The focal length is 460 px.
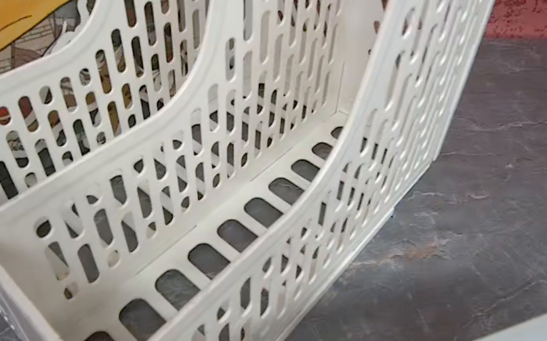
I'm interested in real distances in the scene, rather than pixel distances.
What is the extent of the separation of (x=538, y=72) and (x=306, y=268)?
1.072 feet

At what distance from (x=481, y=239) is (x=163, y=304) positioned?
0.626 ft

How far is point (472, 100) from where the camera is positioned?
1.257 feet

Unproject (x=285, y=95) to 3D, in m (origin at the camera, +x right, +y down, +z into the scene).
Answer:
(0.007, -0.043, 0.283)

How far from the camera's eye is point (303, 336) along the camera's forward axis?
229 millimetres

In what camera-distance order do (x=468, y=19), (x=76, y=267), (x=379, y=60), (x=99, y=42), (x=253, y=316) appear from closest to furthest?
(x=379, y=60)
(x=253, y=316)
(x=76, y=267)
(x=468, y=19)
(x=99, y=42)

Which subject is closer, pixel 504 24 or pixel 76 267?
pixel 76 267

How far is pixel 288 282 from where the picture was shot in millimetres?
202

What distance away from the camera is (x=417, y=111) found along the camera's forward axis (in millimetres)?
229

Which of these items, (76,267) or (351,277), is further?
(351,277)

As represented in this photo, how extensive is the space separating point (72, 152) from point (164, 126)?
0.10 m

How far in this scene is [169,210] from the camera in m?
0.25

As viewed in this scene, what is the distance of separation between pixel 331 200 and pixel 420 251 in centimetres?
10.4

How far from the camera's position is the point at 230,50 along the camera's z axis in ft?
0.76

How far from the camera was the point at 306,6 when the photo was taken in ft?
0.84

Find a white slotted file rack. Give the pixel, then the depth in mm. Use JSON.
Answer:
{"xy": [246, 178], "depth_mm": 292}

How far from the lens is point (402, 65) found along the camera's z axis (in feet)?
0.60

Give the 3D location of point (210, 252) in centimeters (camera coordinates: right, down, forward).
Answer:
(-3.6, 4.4, 25.9)
